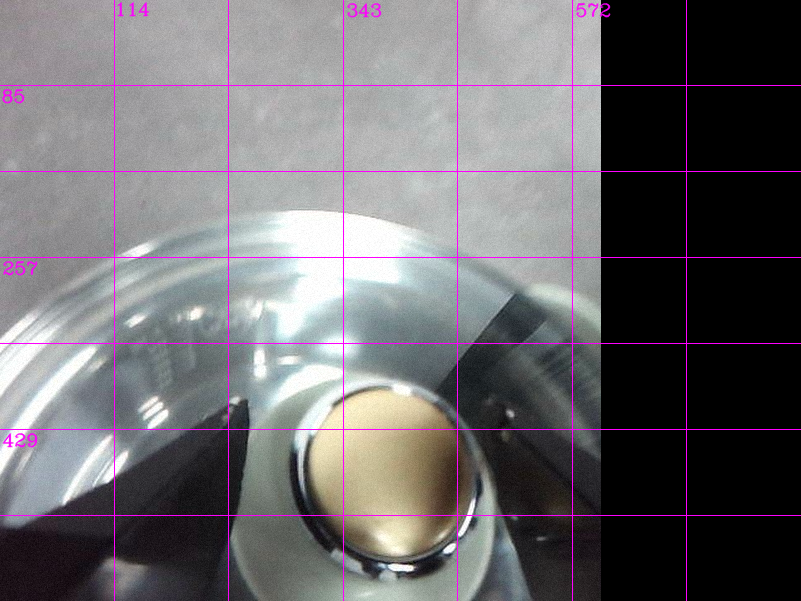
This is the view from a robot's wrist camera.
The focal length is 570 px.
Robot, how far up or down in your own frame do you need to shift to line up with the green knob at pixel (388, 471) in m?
Down 0.012 meters.
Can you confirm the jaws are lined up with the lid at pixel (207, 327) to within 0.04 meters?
No.
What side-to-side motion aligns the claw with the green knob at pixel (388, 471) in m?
Right 0.005 meters.
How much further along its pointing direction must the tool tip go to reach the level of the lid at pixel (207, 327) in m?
Approximately 0.090 meters.
